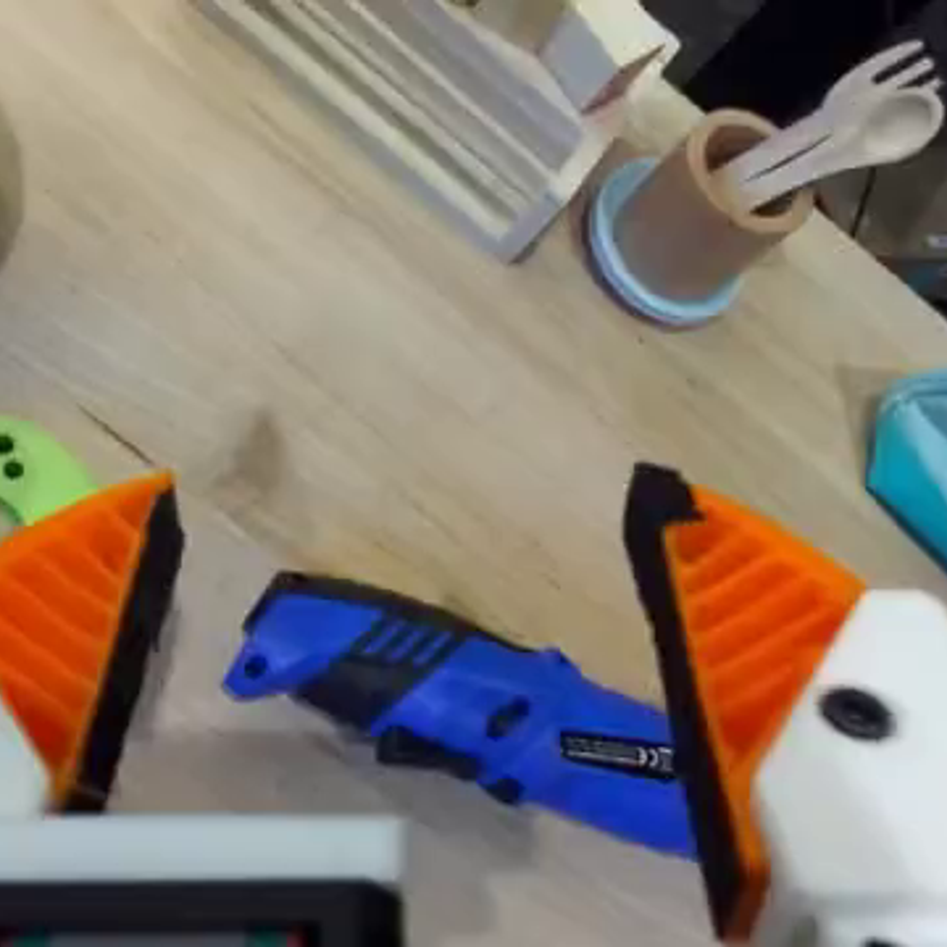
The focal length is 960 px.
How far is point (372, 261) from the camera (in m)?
0.389
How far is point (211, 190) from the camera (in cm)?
37.4
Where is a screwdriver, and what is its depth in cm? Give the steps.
Pixel: (466, 711)
Edge pixels: (456, 778), (505, 639)
Apparent size = √((505 − 456)² + (778 − 639)²) = 147 px
Physical size ≈ 4.8 cm
Distance from the camera = focal length × physical size ÷ apparent size = 960 × 4.8 ÷ 147 = 31.3 cm
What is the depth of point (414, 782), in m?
0.334
